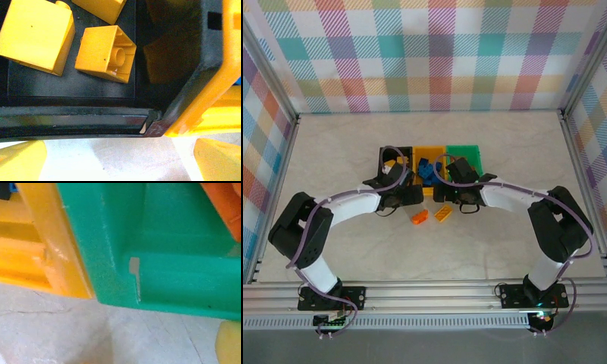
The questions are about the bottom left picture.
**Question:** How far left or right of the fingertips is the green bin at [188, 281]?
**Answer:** Roughly 2.6 centimeters right for the green bin at [188, 281].

